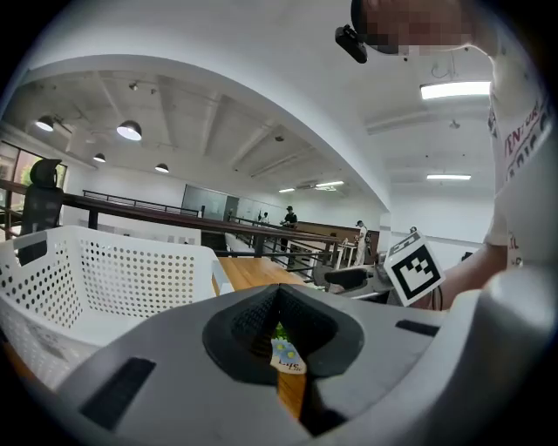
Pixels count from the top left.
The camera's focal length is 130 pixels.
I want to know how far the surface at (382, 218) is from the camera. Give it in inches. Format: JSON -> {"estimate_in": 158.3}
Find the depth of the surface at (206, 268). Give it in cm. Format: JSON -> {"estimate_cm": 26.7}
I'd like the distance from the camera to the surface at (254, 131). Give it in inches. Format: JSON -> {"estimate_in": 139.3}
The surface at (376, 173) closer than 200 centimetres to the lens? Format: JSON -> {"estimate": false}
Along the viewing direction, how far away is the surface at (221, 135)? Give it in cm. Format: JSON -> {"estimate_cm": 384.7}
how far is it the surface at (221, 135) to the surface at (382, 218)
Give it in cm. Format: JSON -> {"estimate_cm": 635.3}
